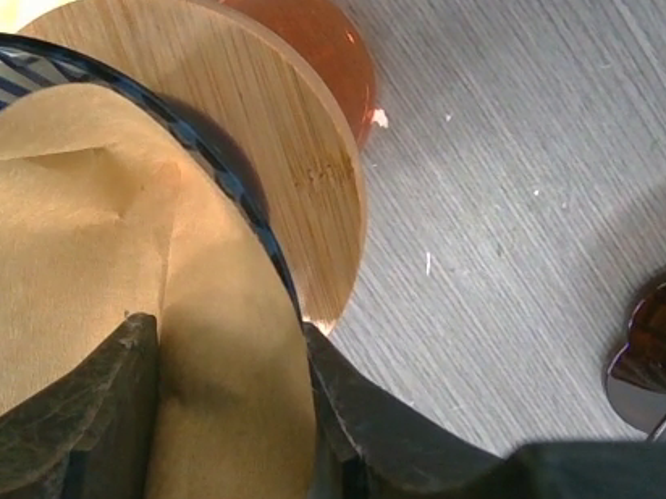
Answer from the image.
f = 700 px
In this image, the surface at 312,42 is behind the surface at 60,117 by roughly 153 mm.
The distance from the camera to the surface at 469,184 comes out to 288 mm.
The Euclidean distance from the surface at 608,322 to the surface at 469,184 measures 81 mm.
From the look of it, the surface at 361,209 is 149 mm from the camera.
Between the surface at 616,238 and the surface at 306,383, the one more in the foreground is the surface at 306,383.
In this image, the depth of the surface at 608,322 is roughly 301 mm.
